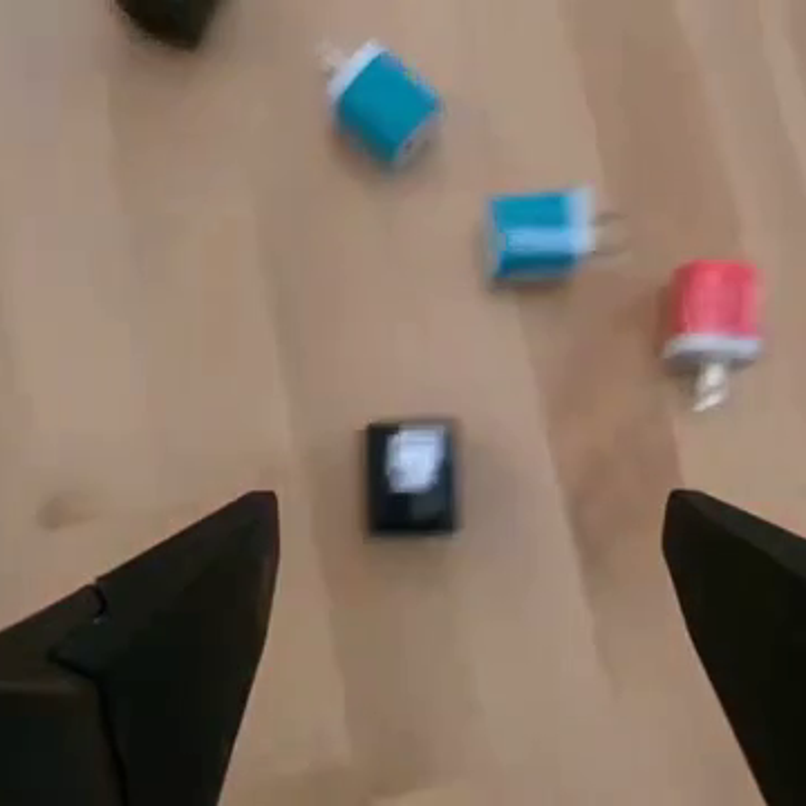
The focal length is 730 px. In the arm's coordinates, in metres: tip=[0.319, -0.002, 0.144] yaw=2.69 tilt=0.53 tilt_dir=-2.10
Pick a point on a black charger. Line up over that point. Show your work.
Black charger: at (415, 475)
Going straight down, the gripper lands at: (430, 522)
Offset right in the picture ≈ -0.005 m
Offset up in the picture ≈ 0.014 m
Picture right, in the arm's axes = (cos(yaw), sin(yaw)) = (cos(2.69), sin(2.69)) = (-0.900, 0.436)
Picture up, in the arm's axes = (-sin(yaw), cos(yaw)) = (-0.436, -0.900)
Move = offset right * picture right + offset up * picture up = -0.005 * (-0.900, 0.436) + 0.014 * (-0.436, -0.900) = (-0.002, -0.015) m
Goal = tip + move = (0.319, -0.002) + (-0.002, -0.015) = (0.317, -0.017) m
Length of the move = sqrt((-0.002)^2 + (-0.015)^2) = 0.015 m
Already lined up (within 0.02 m)? 0.015 < 0.02, so yes
